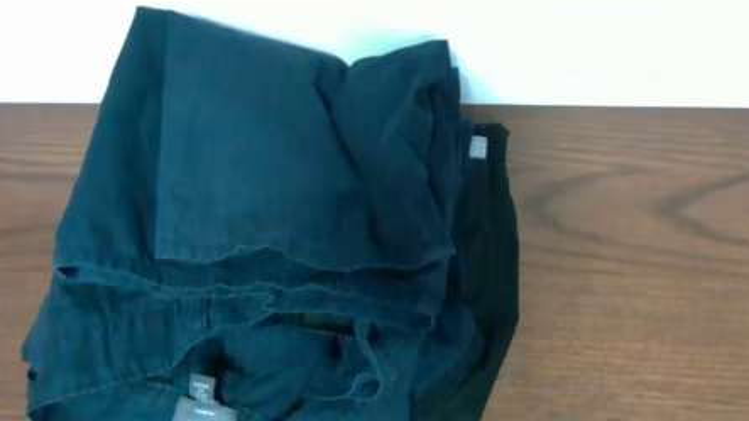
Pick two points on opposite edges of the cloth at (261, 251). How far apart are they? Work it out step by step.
Actual size ~ 29.7 cm
Edge pixels: (58, 229), (517, 279)
Size in pixels = sqrt((517 - 58)**2 + (279 - 229)**2) = 462 px
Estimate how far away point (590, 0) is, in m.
0.385
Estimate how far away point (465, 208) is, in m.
0.411
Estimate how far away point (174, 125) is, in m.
0.326
